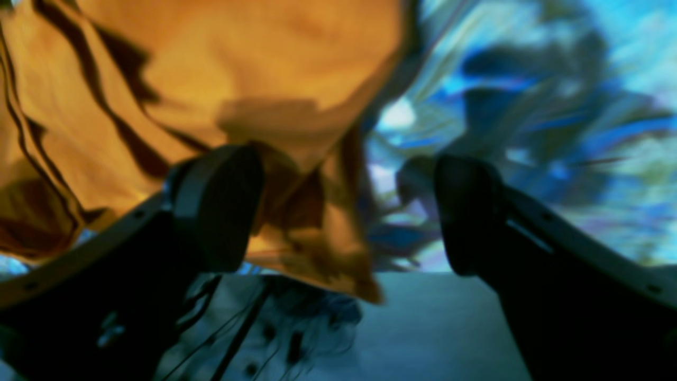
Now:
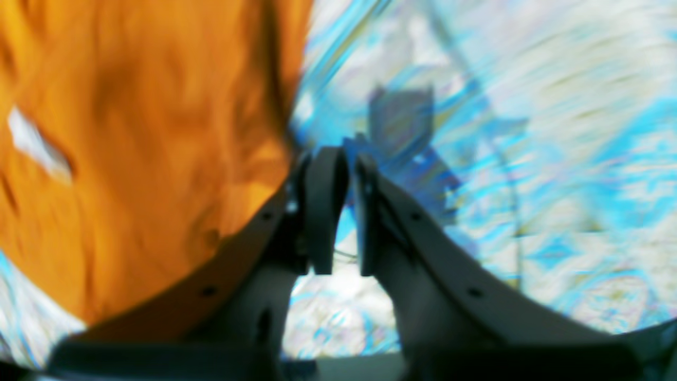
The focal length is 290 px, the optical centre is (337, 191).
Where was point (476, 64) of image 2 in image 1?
out of view
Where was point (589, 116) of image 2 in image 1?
out of view
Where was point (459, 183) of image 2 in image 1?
out of view
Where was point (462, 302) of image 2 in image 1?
on the gripper
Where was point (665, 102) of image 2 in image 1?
out of view
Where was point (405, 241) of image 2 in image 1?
on the gripper
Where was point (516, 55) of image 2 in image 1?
out of view
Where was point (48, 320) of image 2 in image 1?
out of view
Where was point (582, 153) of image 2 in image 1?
out of view
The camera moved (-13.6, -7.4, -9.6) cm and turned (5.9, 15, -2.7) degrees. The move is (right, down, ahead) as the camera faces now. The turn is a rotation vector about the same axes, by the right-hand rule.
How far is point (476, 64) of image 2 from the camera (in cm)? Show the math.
Same point in image 1: out of view, so can't triangulate
Depth by eye ≈ 17.8 cm
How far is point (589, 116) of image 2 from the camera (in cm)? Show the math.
Same point in image 1: out of view, so can't triangulate
Depth by eye ≈ 19.0 cm
